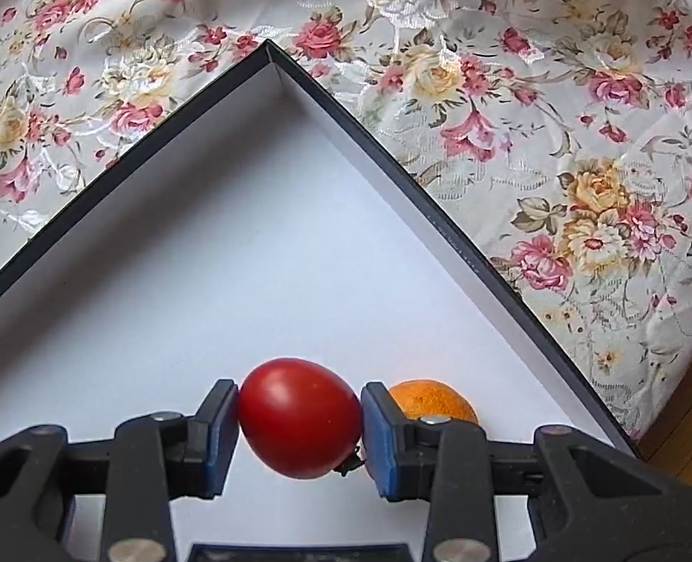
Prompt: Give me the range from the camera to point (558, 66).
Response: 23.1 centimeters

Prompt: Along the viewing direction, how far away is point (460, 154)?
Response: 22.9 centimeters

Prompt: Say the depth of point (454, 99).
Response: 23.4 centimeters

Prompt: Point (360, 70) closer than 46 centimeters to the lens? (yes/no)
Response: yes

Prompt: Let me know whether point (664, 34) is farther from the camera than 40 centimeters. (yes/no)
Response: no

